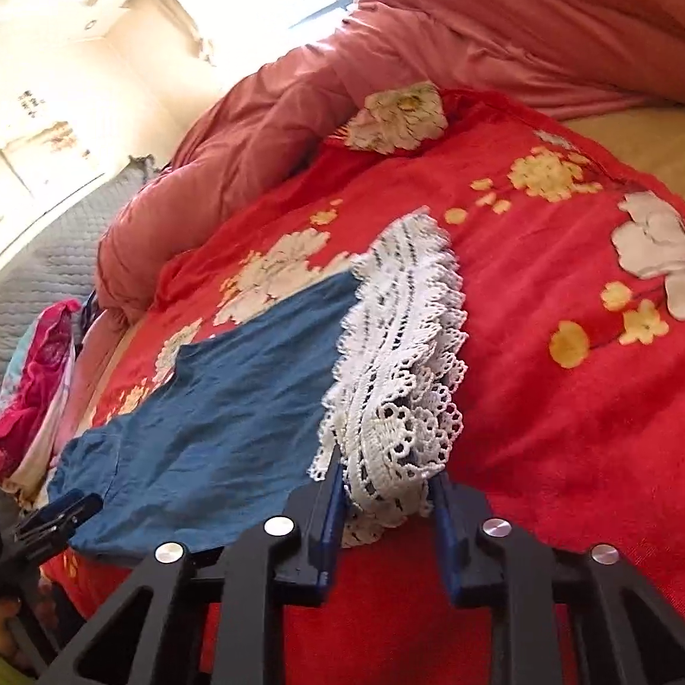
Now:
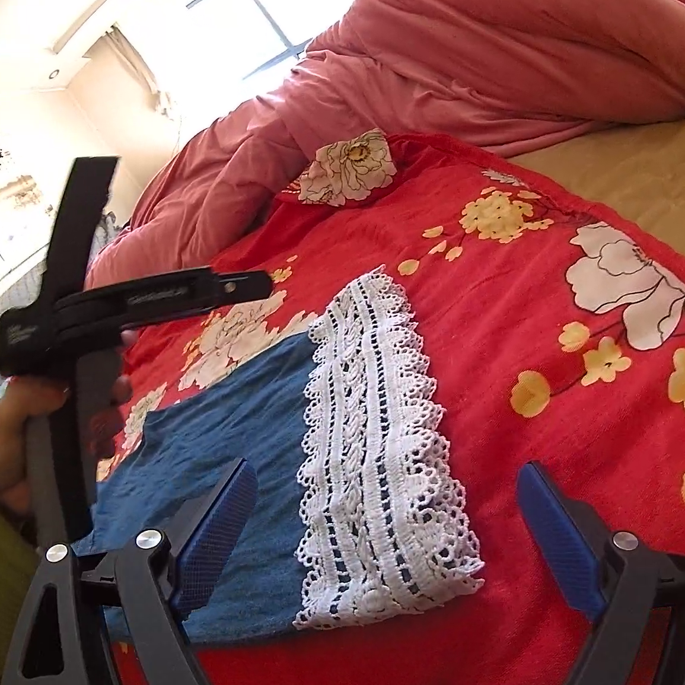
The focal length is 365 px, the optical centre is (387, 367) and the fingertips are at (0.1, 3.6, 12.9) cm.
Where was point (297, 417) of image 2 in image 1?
[330, 346]
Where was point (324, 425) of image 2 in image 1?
[355, 354]
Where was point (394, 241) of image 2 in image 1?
[441, 189]
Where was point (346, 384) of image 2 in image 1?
[379, 316]
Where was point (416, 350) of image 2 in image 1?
[452, 287]
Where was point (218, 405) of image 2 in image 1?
[253, 339]
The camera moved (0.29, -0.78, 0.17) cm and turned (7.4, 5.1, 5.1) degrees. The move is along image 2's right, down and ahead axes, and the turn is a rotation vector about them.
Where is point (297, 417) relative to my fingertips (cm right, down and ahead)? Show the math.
Match in image 1: (330, 346)
Lens distortion: too large to triangulate
Depth by eye ~ 19.9 cm
Right of the camera = (x - centre x) * depth / focal length = (297 - 387) * 19.9 / 365 = -4.9 cm
Down from the camera = (y - centre y) * depth / focal length = (417 - 367) * 19.9 / 365 = 2.7 cm
Offset = (right, down, depth) - fingertips = (-4.9, 2.7, 19.9) - (0.1, 3.6, 12.9) = (-5.0, -0.9, 7.0) cm
Between the fingers? no
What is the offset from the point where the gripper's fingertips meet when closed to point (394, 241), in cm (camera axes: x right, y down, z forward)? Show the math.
Match in image 1: (441, 189)
Lens distortion: too large to triangulate
Depth by eye ~ 30.7 cm
Right of the camera ~ 0.6 cm
Down from the camera ~ -11.1 cm
Offset = (right, down, depth) - fingertips = (0.6, -11.1, 30.7) - (0.1, 3.6, 12.9) = (0.5, -14.7, 17.8) cm
Between the fingers? no
